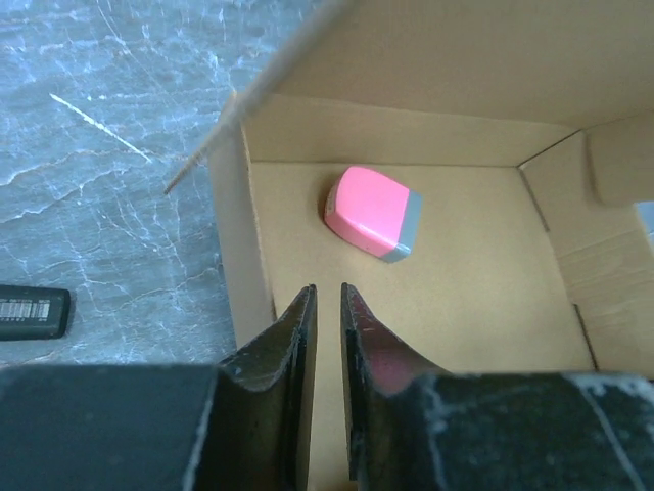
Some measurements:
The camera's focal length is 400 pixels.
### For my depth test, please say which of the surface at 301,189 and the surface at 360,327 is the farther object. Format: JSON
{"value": "surface at 301,189"}

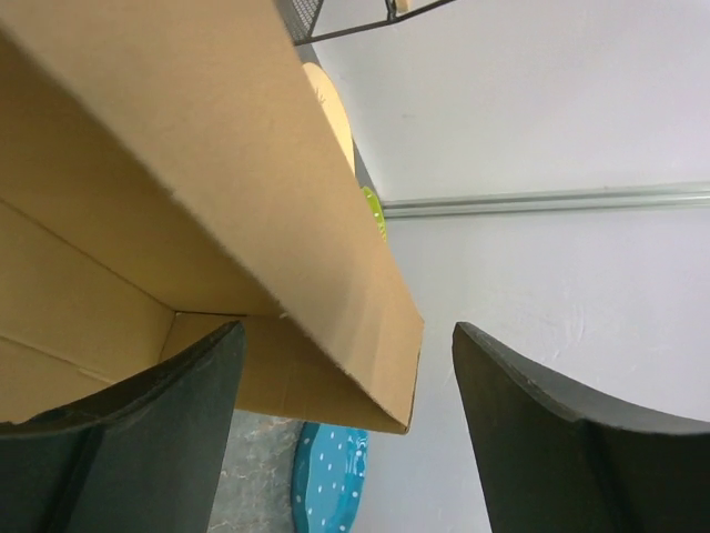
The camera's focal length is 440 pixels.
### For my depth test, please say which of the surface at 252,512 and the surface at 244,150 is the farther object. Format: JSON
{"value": "surface at 252,512"}

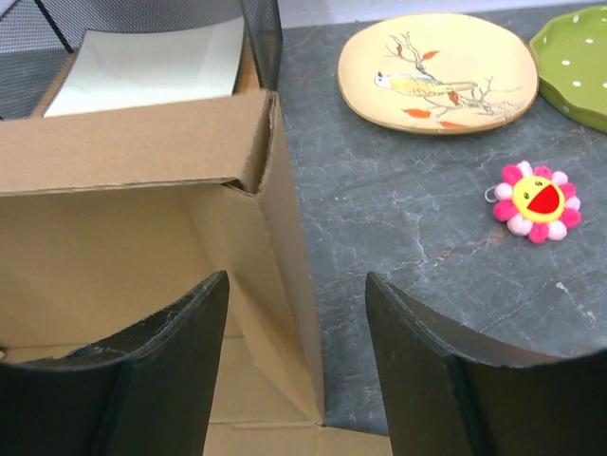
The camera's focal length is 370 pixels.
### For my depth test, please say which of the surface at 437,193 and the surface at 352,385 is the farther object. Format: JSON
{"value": "surface at 437,193"}

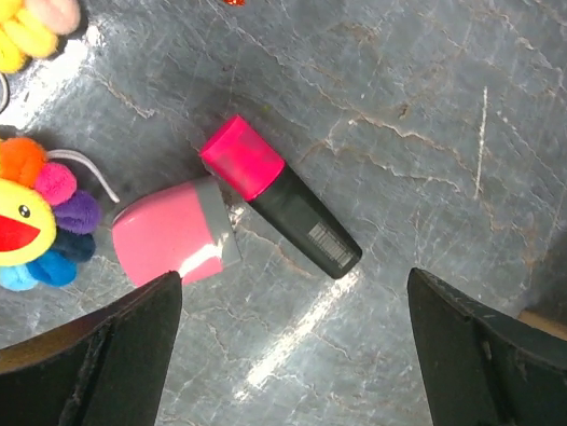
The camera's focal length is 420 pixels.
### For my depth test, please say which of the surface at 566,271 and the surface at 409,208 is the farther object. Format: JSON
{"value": "surface at 566,271"}

